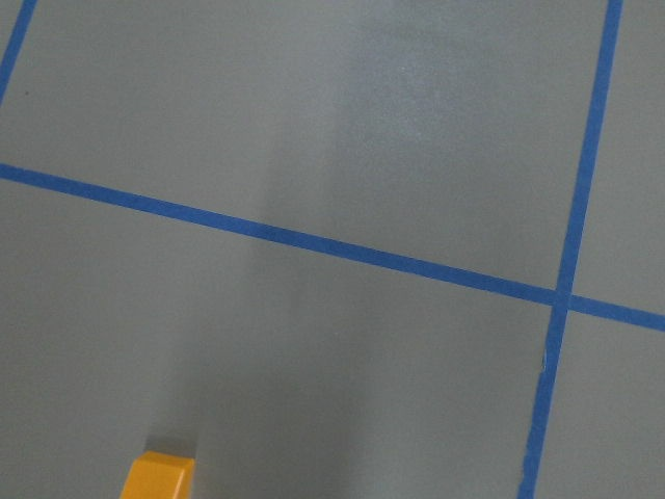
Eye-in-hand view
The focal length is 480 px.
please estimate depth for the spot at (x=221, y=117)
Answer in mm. 325 millimeters.
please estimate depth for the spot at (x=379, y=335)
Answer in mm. 303 millimeters.
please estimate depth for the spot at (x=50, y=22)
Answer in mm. 338 millimeters.
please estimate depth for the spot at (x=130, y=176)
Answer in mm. 321 millimeters.
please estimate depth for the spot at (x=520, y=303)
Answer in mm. 303 millimeters.
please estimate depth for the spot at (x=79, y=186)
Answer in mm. 322 millimeters.
